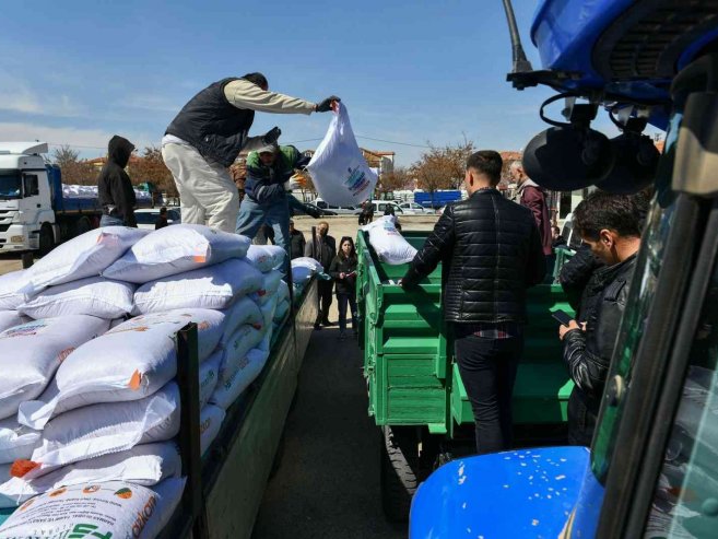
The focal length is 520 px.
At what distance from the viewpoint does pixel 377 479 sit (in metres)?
3.72

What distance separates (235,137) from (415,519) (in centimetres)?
293

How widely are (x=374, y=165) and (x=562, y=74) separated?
37.3 meters

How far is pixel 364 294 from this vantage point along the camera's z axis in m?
4.62

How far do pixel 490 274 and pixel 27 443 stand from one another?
2.09 m

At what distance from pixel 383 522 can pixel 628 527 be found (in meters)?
2.72

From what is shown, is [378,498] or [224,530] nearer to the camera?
[224,530]

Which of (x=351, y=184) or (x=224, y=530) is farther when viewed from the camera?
(x=351, y=184)

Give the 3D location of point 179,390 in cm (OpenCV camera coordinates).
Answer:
(-60, 41, 174)

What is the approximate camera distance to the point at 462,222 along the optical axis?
274 cm

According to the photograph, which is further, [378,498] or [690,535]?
[378,498]

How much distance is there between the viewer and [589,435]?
219 centimetres

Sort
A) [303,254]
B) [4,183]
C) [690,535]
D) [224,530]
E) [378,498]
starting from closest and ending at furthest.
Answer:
[690,535] → [224,530] → [378,498] → [303,254] → [4,183]

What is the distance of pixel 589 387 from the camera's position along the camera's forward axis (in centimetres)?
207

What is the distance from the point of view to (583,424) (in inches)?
89.0

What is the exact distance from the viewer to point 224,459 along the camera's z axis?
2059 mm

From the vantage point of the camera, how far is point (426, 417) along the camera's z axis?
2847 millimetres

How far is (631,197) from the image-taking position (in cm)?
219

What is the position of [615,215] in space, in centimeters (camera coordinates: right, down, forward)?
(106, -22, 219)

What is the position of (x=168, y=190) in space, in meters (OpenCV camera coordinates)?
(-15.15, -6.27, 41.05)

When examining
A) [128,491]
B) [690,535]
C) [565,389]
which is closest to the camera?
[690,535]

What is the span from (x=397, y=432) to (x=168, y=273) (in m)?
1.54

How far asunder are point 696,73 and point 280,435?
3.25 metres
